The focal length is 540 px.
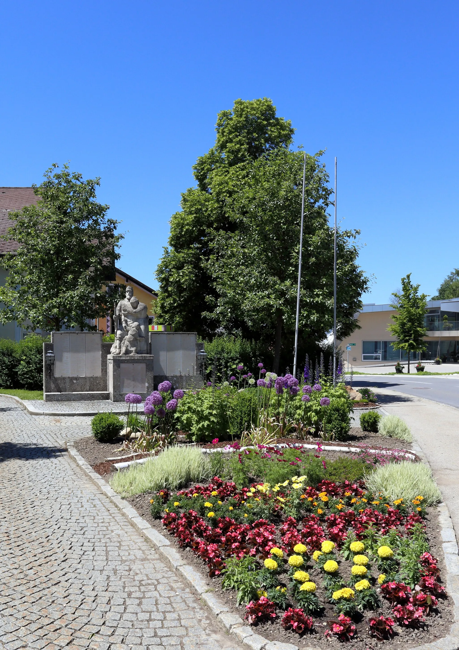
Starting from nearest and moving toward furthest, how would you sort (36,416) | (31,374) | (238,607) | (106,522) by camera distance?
(238,607) → (106,522) → (36,416) → (31,374)

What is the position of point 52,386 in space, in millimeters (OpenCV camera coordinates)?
(-5785, 1994, 17719)

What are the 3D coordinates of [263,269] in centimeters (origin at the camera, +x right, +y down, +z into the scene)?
(136, -218, 2152)

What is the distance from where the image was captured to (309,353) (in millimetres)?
25094

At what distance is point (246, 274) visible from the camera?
21.5m

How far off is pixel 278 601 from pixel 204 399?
6.13 m

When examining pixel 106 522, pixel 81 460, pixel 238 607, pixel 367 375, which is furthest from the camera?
pixel 367 375

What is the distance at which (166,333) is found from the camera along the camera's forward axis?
733 inches

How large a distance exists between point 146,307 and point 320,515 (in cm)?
1295

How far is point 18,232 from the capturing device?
23.6 metres

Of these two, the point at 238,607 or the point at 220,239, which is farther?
the point at 220,239

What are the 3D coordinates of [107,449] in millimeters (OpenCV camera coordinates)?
(-2276, 2318, 10156)

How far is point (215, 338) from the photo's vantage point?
70.6ft

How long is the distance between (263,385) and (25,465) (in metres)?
4.46

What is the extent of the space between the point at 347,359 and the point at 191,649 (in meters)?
57.9

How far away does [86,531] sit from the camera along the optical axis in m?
5.87

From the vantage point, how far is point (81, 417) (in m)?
15.0

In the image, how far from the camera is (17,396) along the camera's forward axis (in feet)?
65.4

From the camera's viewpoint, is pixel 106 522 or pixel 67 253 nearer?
pixel 106 522

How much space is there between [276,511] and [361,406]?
12485mm

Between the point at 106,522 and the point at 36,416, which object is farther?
the point at 36,416

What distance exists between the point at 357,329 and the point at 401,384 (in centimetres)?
2843

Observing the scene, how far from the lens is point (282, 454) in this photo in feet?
26.5
